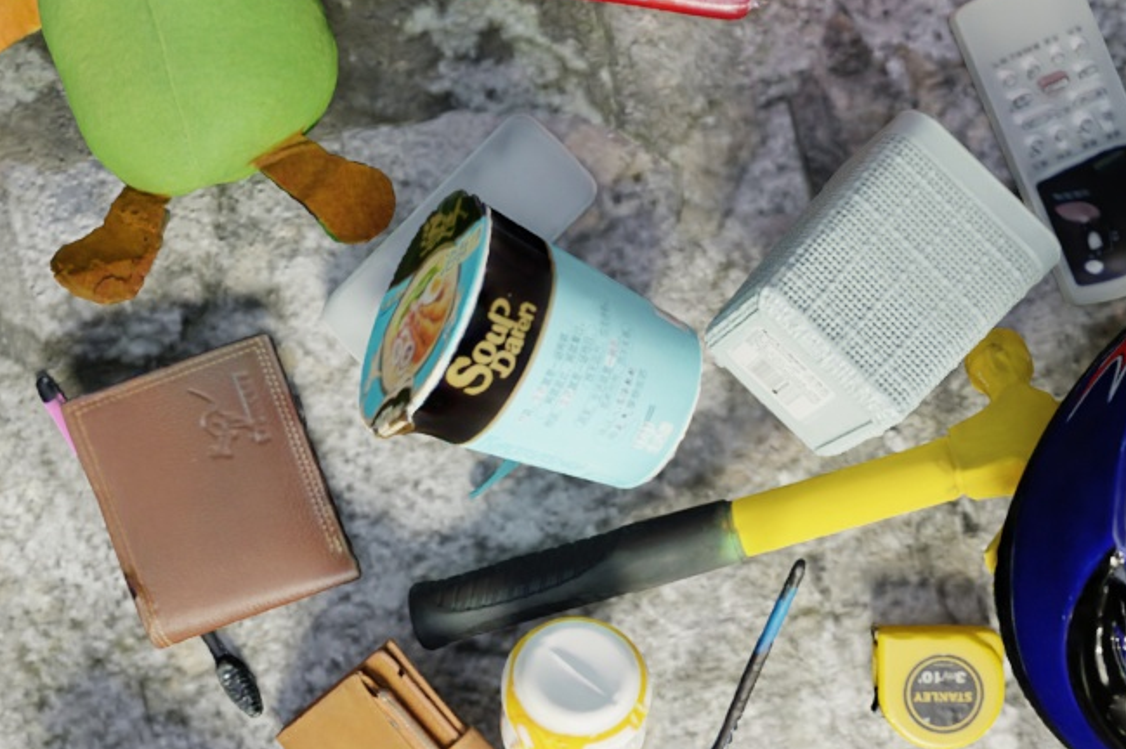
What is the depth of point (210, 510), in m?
0.71
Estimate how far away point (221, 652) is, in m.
0.73
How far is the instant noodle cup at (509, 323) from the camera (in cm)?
67.8
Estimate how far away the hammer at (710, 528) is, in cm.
69.8
